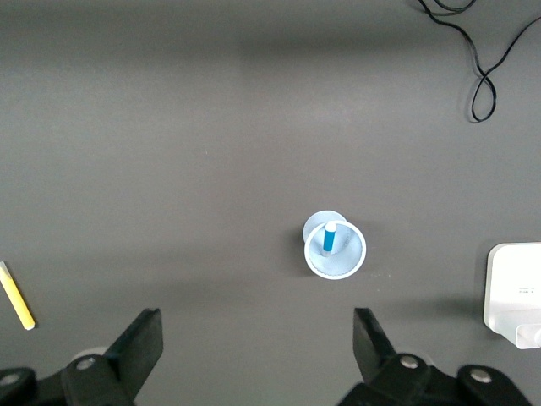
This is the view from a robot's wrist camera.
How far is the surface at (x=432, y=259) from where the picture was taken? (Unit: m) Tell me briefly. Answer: Close to 0.583 m.
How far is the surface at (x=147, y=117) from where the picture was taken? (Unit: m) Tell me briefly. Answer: 0.533 m.
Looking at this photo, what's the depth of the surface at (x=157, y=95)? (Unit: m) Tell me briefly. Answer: Roughly 0.528 m.
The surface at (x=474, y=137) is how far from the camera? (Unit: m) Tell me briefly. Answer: Looks like 0.547 m.
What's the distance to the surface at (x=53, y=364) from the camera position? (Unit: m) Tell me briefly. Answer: Roughly 0.606 m.
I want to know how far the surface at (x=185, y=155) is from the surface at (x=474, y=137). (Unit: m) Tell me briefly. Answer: My estimate is 0.487 m.
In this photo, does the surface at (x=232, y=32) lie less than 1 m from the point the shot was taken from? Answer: yep
